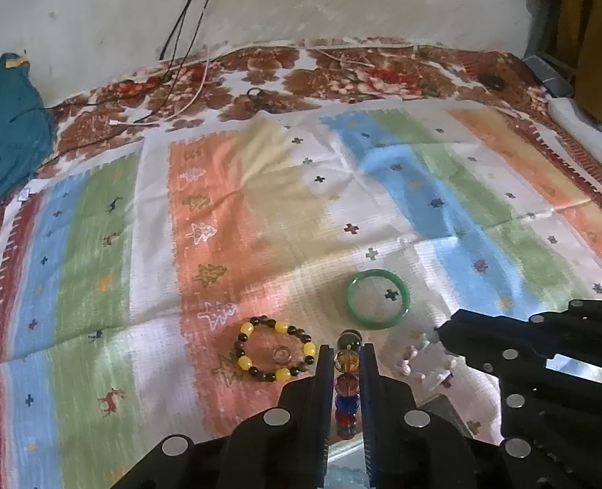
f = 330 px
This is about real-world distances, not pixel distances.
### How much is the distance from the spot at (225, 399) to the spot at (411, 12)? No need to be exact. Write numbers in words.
one hundred fourteen centimetres

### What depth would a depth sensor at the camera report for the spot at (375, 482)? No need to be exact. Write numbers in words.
six centimetres

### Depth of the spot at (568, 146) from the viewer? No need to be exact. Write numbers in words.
sixty-eight centimetres

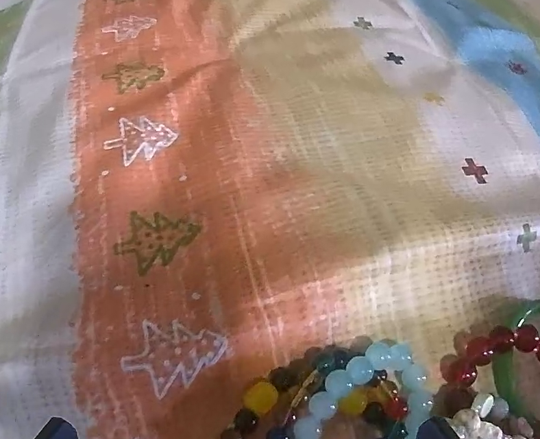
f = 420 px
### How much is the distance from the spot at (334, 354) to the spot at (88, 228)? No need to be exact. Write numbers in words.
thirteen centimetres

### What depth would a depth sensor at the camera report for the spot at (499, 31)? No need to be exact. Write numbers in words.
thirty-six centimetres

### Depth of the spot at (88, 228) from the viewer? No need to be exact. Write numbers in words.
twenty centimetres

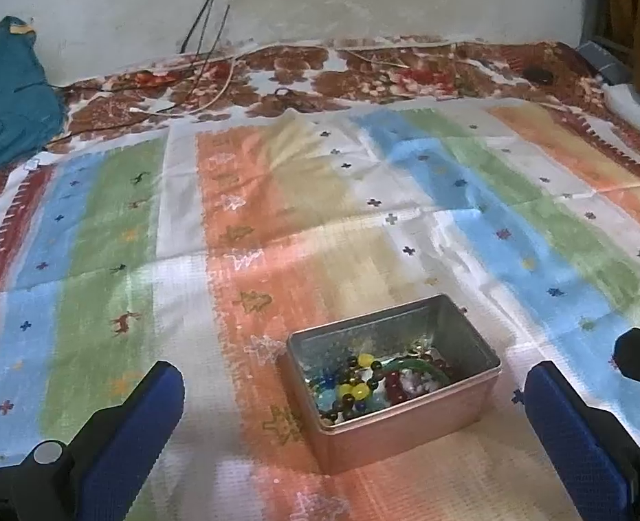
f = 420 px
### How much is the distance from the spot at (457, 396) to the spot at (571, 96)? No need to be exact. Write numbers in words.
one hundred ten centimetres

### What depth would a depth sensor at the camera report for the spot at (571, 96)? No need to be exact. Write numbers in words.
ninety-nine centimetres

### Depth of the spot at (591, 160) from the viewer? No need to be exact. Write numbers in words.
seventy-two centimetres

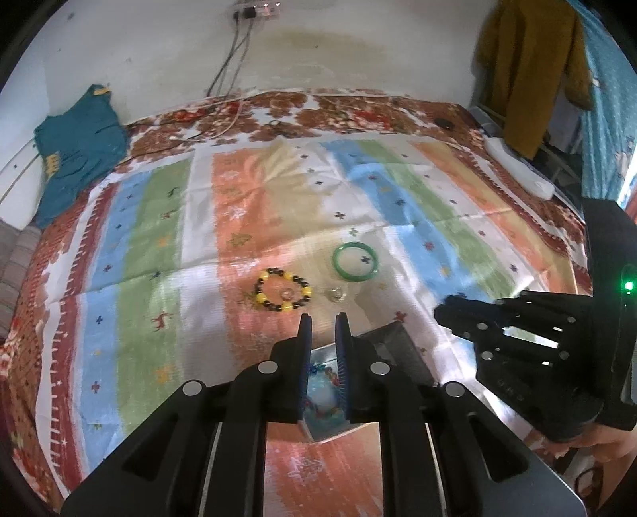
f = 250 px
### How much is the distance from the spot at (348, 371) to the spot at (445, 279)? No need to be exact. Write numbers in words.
thirty-eight centimetres

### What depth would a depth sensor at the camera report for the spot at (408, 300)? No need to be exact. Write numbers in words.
thirty-five centimetres

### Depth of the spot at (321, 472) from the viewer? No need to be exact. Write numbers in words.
nineteen centimetres

